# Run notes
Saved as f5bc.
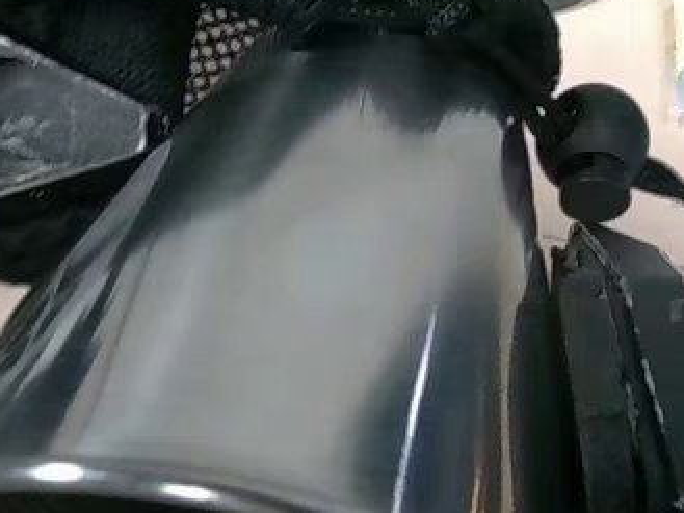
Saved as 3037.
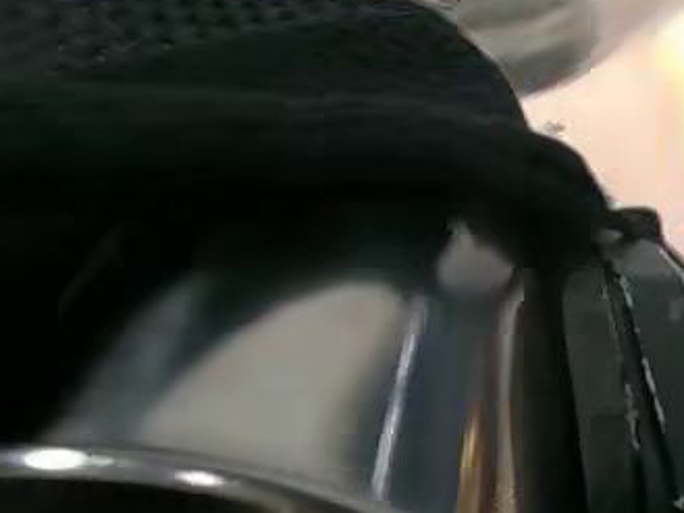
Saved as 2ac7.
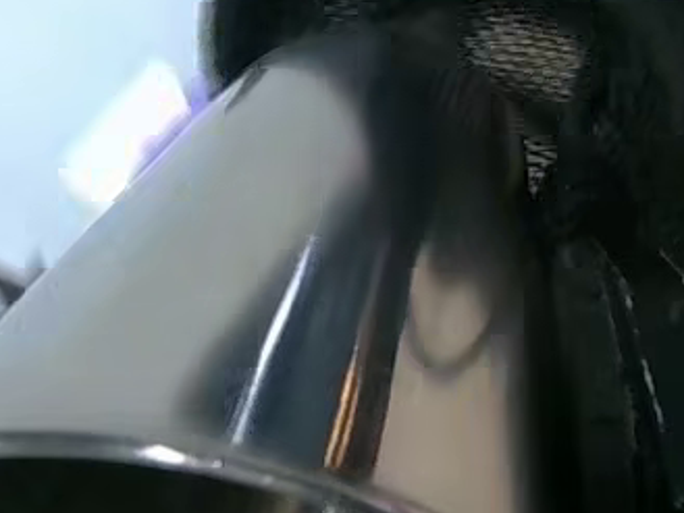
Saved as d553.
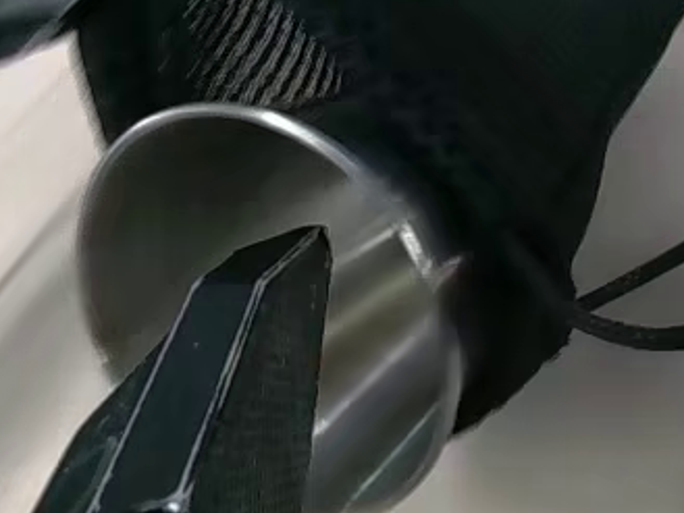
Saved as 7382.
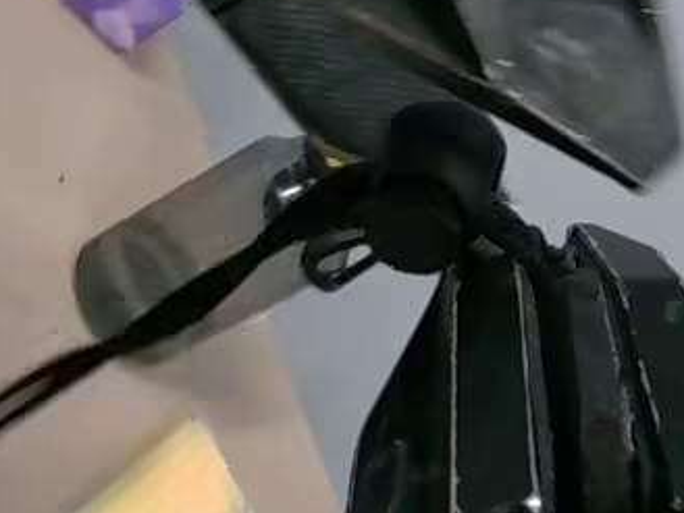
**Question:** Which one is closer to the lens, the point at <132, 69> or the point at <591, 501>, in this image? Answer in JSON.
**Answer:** {"result": "point at <591, 501>"}

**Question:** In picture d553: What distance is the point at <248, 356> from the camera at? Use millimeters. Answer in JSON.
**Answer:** {"result_mm": 73}

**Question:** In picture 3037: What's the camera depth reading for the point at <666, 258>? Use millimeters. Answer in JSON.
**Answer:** {"result_mm": 76}

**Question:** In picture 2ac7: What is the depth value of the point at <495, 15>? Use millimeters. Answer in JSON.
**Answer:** {"result_mm": 103}

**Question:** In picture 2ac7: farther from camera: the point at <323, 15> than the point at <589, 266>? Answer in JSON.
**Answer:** {"result": true}

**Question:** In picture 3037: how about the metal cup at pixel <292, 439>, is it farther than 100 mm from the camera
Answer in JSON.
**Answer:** {"result": false}

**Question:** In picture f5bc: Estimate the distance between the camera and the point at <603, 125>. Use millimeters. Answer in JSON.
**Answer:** {"result_mm": 107}

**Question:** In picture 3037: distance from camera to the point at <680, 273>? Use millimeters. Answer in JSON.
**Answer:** {"result_mm": 73}

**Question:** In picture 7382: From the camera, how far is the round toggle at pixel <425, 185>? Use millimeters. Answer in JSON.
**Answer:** {"result_mm": 77}

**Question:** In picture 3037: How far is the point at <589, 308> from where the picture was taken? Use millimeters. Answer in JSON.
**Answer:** {"result_mm": 69}

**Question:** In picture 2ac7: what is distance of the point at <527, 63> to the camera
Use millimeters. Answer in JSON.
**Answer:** {"result_mm": 102}

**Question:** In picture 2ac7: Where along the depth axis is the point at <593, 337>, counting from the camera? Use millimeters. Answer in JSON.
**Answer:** {"result_mm": 65}

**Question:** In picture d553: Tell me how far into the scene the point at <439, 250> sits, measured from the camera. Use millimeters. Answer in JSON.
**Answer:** {"result_mm": 103}

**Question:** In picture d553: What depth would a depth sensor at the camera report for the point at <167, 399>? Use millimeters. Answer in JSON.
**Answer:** {"result_mm": 68}

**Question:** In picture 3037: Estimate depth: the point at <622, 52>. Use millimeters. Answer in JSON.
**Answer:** {"result_mm": 368}

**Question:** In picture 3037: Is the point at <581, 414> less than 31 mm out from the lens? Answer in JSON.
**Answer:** {"result": false}

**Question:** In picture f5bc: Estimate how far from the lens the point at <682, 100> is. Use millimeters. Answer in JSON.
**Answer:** {"result_mm": 302}

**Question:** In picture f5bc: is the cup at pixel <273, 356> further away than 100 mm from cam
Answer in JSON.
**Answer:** {"result": false}

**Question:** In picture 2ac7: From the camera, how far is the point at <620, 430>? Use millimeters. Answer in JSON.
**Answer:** {"result_mm": 60}

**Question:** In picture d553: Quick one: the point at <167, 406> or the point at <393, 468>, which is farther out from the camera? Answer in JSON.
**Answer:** {"result": "point at <393, 468>"}

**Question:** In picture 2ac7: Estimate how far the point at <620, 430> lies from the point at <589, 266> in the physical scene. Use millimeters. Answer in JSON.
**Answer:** {"result_mm": 17}

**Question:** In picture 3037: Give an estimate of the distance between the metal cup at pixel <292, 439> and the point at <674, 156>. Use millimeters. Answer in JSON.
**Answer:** {"result_mm": 262}

